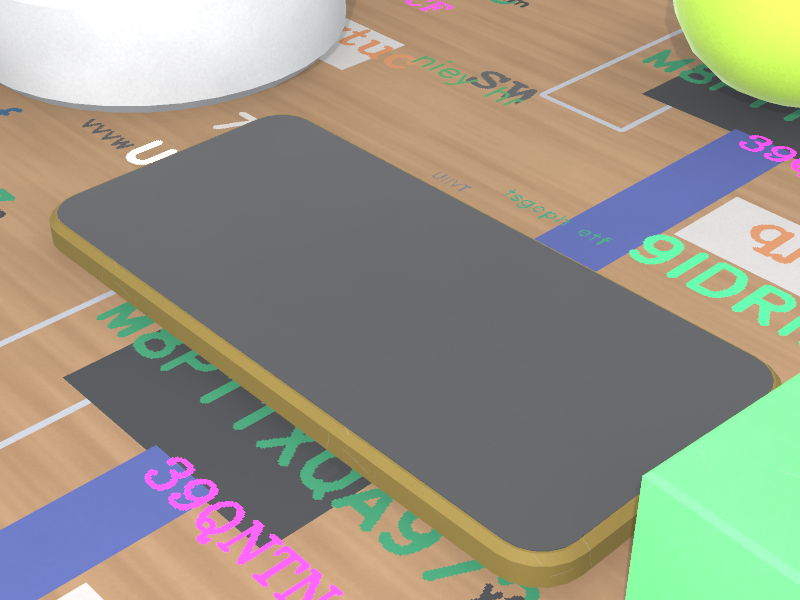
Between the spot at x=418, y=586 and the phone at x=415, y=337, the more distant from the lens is the phone at x=415, y=337.
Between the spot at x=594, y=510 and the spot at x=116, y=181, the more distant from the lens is the spot at x=116, y=181.
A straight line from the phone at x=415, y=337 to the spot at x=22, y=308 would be 0.088 m long.
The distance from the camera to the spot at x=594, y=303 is 0.279 m.
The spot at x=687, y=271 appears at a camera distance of 0.303 m.
